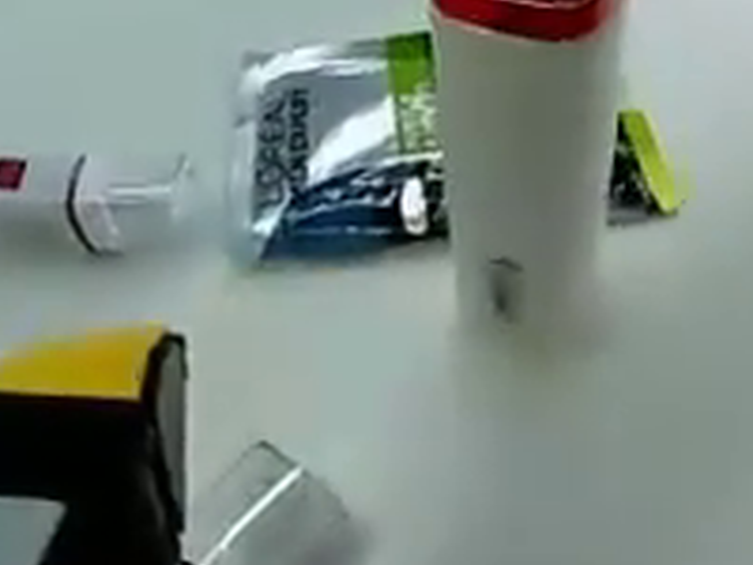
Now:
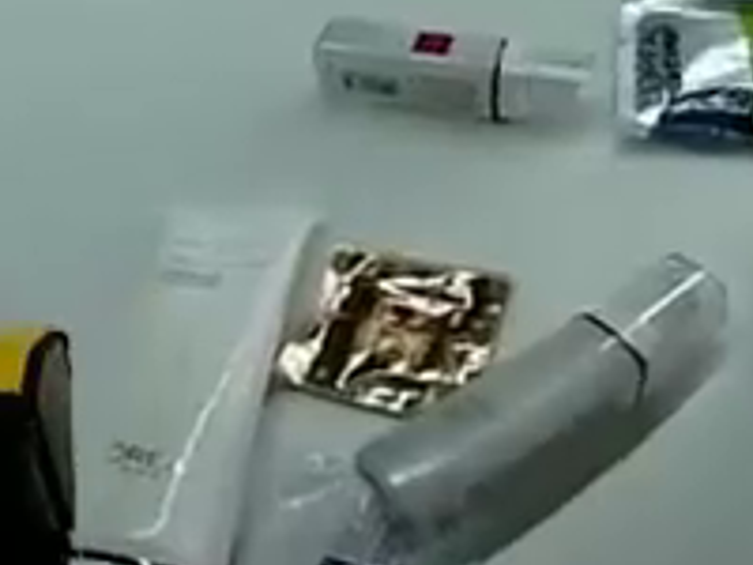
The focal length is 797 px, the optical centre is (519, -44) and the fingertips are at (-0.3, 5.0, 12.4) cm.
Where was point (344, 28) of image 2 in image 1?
out of view
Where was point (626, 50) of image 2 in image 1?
[246, 134]
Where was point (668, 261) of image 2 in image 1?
[259, 452]
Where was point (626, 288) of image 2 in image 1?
[214, 491]
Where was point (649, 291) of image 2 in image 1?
[236, 498]
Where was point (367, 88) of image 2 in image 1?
out of view
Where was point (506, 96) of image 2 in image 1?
[93, 228]
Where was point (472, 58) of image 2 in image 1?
[43, 190]
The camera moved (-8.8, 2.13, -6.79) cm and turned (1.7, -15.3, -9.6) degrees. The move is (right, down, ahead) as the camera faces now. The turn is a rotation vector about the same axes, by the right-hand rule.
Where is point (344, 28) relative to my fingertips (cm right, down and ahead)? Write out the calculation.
Match in image 1: out of view, so can't triangulate
Estimated depth ≈ 34.7 cm
Right of the camera ≈ -7.8 cm
Down from the camera ≈ 3.2 cm
From the fingertips = (right, down, depth) - fingertips = (-7.8, 3.2, 34.7) - (-0.3, 5.0, 12.4) = (-7.5, -1.8, 22.3) cm
Would closing now pinch that exact spot? no
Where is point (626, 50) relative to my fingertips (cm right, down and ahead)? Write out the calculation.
Match in image 1: (246, 134)
Lens distortion: too large to triangulate
Estimated depth ≈ 38.0 cm
Right of the camera = (x - centre x) * depth / focal length = (626 - 519) * 38.0 / 797 = 5.1 cm
Down from the camera = (y - centre y) * depth / focal length = (50 - (-44)) * 38.0 / 797 = 4.5 cm
From the fingertips = (right, down, depth) - fingertips = (5.1, 4.5, 38.0) - (-0.3, 5.0, 12.4) = (5.4, -0.5, 25.6) cm
Would closing now pinch that exact spot? no
